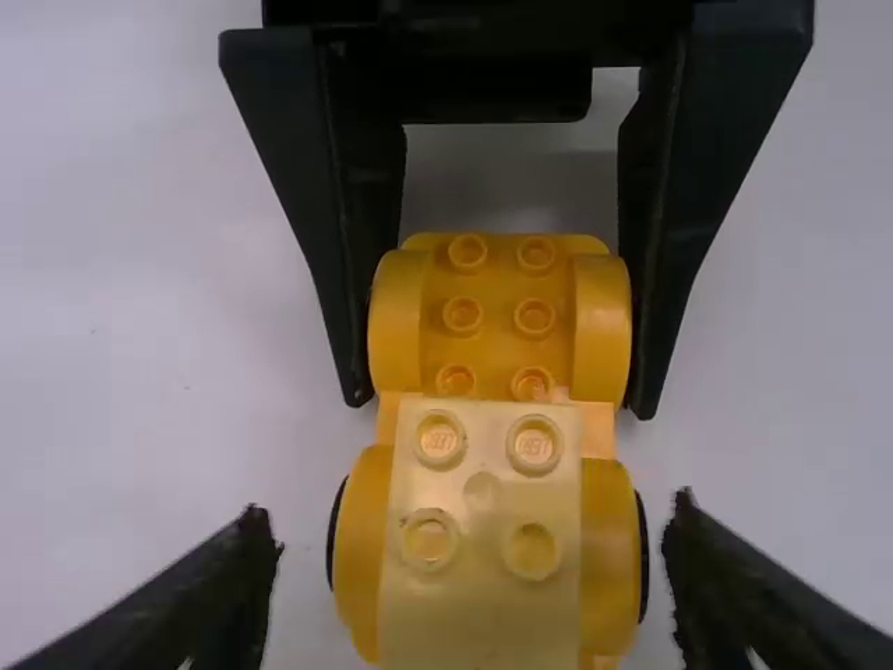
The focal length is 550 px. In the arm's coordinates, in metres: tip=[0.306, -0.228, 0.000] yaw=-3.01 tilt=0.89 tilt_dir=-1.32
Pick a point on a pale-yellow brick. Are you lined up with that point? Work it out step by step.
Pale-yellow brick: pixel (482, 599)
Where the gripper would land if it went straight down: (461, 537)
Error right in the image ≈ 0.004 m
Error up in the image ≈ -0.010 m
Image right, in the arm's axes = (cos(yaw), sin(yaw)) = (cos(-3.01), sin(-3.01)) = (-0.991, -0.131)
Image up, in the arm's axes = (-sin(yaw), cos(yaw)) = (0.131, -0.991)
Move = error right · image right + error up · image up = 0.004 · (-0.991, -0.131) + (-0.010) · (0.131, -0.991) = (-0.005, 0.009) m
Target = tip + move = (0.306, -0.228) + (-0.005, 0.009) = (0.301, -0.219) m
Distance to move = √((-0.005)² + 0.009²) = 0.010 m
Lined up (within 0.02 m)? 0.010 < 0.02, so yes
